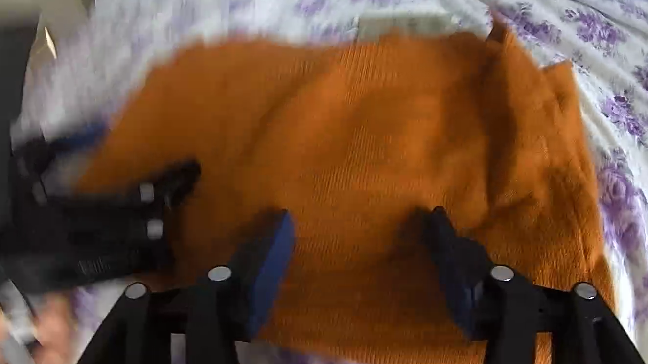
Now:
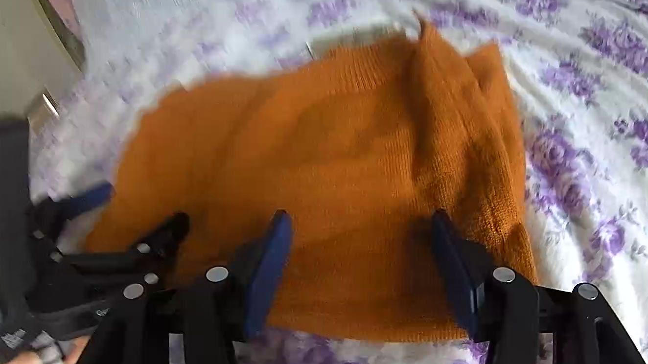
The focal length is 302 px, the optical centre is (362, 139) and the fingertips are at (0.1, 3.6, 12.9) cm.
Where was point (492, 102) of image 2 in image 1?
[570, 126]
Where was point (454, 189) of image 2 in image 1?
[535, 214]
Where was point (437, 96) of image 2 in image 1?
[519, 109]
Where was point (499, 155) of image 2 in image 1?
[582, 187]
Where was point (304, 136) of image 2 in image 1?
[356, 119]
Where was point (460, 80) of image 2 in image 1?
[542, 97]
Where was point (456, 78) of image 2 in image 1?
[538, 94]
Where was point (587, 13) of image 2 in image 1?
[642, 52]
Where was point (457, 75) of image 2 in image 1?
[538, 90]
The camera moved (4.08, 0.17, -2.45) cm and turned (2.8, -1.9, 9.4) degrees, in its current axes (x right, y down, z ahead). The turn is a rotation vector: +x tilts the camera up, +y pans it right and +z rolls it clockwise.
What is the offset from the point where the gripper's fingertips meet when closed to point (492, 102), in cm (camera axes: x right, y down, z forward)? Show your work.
In image 1: (570, 126)
Lens distortion: too large to triangulate
Depth by eye ≈ 15.3 cm
Right of the camera ≈ 7.1 cm
Down from the camera ≈ -2.0 cm
Offset = (right, down, depth) - fingertips = (7.1, -2.0, 15.3) - (0.1, 3.6, 12.9) = (7.0, -5.6, 2.4) cm
Between the fingers? no
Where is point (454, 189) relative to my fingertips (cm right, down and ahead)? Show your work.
In image 1: (535, 214)
Lens distortion: too large to triangulate
Depth by eye ≈ 12.6 cm
Right of the camera ≈ 4.0 cm
Down from the camera ≈ 2.1 cm
Offset = (right, down, depth) - fingertips = (4.0, 2.1, 12.6) - (0.1, 3.6, 12.9) = (3.9, -1.5, -0.3) cm
Between the fingers? maybe
